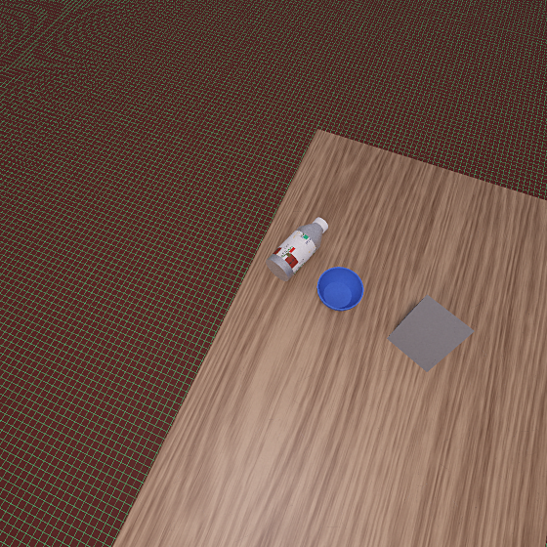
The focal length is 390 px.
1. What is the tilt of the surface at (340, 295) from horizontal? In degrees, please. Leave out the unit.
0
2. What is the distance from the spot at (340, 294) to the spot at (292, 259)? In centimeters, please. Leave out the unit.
11.2
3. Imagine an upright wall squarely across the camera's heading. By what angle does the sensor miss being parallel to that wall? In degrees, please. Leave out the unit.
66
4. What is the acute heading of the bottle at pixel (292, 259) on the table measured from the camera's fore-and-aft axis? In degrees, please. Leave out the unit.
41
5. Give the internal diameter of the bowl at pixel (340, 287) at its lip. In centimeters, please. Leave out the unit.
7.7
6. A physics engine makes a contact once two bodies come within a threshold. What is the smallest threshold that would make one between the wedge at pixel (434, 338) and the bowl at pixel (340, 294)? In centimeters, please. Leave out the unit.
7.6
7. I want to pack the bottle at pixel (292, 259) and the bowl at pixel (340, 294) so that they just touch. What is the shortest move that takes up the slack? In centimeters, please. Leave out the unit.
4.2
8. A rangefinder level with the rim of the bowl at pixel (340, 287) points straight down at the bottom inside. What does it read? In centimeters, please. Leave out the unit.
3.4
